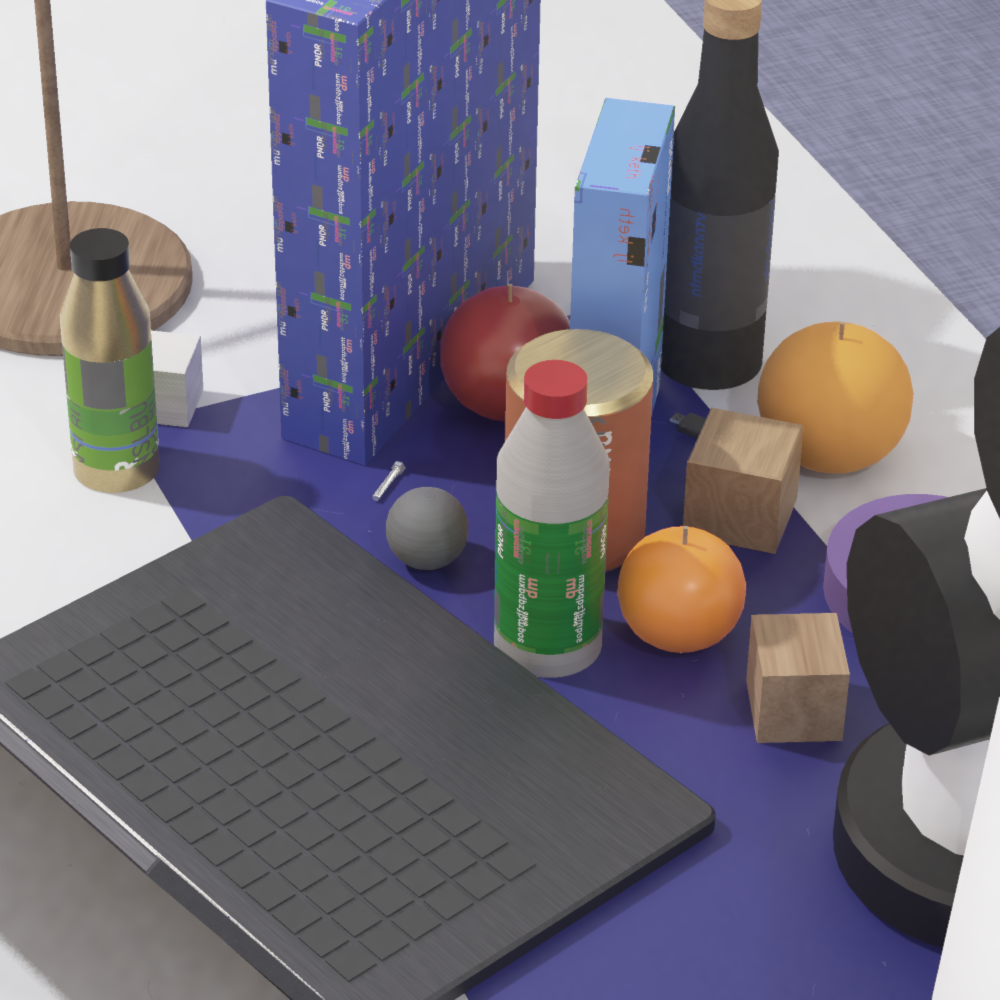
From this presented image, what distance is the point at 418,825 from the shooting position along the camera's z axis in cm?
145.6

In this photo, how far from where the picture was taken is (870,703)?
1.546 metres

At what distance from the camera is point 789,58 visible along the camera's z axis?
11.052 ft

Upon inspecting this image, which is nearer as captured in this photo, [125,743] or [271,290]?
[125,743]

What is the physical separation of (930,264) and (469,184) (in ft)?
4.652

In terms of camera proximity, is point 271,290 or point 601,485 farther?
point 271,290

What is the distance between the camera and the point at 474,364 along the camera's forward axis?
5.531 ft

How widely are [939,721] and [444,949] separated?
9.58 inches

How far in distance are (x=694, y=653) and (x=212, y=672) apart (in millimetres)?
241

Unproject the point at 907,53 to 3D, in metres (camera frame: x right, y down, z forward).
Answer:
(0.439, -0.481, 3.381)

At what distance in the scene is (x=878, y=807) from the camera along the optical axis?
4.714 feet

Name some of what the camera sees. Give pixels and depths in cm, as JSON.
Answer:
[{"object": "cube", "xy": [743, 479], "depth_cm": 161.4}, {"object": "block", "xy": [797, 677], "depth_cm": 149.8}]

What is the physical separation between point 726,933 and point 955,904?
255mm

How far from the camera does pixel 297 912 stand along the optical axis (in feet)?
4.624

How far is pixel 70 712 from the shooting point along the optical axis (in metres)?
1.514

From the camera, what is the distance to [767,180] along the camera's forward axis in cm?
168.1

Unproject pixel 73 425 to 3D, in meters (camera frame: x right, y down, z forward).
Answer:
(-0.225, -0.039, 1.657)

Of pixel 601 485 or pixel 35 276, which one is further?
pixel 35 276
